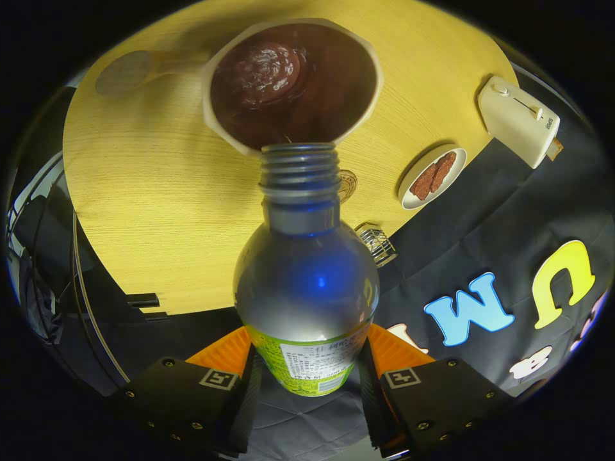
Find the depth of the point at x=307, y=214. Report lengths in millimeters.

It's 72 mm away.

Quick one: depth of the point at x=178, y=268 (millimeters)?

I'd say 364 mm.

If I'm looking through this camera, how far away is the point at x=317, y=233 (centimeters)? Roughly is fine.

Estimated at 8 cm.

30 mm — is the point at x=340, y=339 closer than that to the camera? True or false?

False

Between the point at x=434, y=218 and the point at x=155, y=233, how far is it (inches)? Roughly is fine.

About 32 in.

